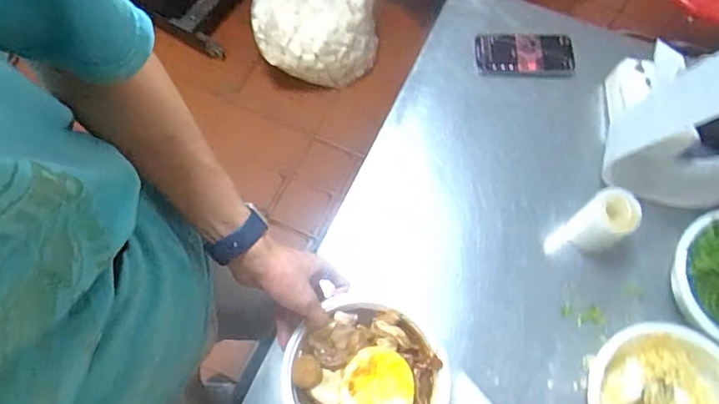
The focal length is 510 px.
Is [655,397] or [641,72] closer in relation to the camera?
[655,397]

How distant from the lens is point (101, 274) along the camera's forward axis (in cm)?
33.1

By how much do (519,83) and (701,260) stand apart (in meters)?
0.33

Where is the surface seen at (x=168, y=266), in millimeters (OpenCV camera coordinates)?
(-162, 55, 432)

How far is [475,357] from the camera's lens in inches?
23.52

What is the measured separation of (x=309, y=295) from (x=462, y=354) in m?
0.21

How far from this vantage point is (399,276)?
2.156ft

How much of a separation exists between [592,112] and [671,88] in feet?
0.45

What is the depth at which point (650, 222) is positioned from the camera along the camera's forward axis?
672 millimetres

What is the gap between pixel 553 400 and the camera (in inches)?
22.97

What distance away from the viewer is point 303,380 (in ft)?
1.68

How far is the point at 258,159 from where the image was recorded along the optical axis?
1.54 m

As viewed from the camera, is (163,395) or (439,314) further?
(439,314)

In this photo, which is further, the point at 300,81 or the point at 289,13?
the point at 300,81

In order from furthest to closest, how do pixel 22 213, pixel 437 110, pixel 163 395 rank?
pixel 437 110 > pixel 163 395 > pixel 22 213

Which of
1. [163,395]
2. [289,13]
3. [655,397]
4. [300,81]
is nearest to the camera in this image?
[163,395]

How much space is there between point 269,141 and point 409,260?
3.289 ft

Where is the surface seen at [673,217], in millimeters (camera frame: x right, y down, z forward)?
(416, 20, 673)

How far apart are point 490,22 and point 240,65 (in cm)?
111.0

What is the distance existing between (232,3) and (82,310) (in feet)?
4.96

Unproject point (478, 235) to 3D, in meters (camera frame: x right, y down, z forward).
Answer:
(0.158, 0.045, 0.675)

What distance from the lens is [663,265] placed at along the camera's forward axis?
65.2 centimetres

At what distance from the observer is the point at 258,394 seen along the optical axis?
0.57 metres
